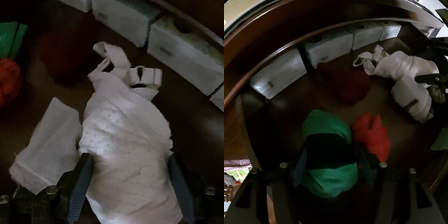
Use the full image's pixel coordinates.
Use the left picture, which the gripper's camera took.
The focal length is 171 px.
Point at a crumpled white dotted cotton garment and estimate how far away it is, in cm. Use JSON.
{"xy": [127, 143], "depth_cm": 10.3}
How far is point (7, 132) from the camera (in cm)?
16.1
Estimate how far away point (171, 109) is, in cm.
18.5
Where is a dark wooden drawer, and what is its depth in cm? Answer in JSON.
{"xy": [211, 143], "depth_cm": 17.5}
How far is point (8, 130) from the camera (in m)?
0.162
